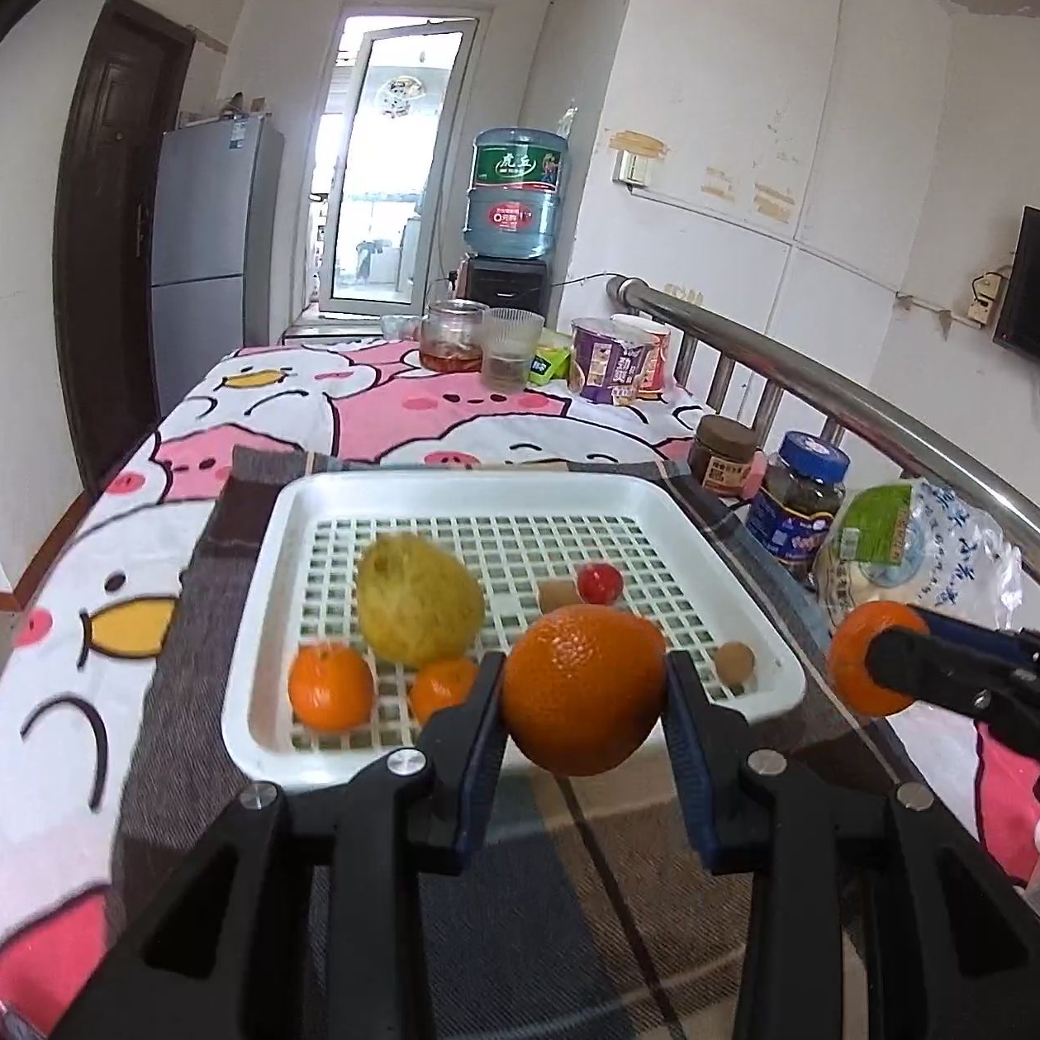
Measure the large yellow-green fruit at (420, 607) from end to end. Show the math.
Real size ≈ 6.4 cm
Opposite edges: (420, 538), (420, 666)
Size in pixels = 666 − 538 = 128 px
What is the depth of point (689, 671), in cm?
10.7
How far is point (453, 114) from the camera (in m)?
1.988
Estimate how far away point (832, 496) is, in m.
0.393
